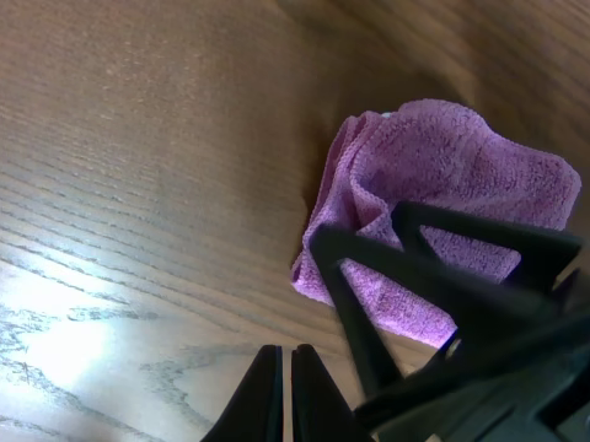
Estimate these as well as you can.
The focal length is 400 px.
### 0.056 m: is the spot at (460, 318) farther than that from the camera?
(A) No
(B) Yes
B

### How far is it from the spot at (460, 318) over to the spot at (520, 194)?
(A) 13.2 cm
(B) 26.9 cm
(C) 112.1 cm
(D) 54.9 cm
A

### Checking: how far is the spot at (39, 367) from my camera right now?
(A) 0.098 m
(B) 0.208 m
B

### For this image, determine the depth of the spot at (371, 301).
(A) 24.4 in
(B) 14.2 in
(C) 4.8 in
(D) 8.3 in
D

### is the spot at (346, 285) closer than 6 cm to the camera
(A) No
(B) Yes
A

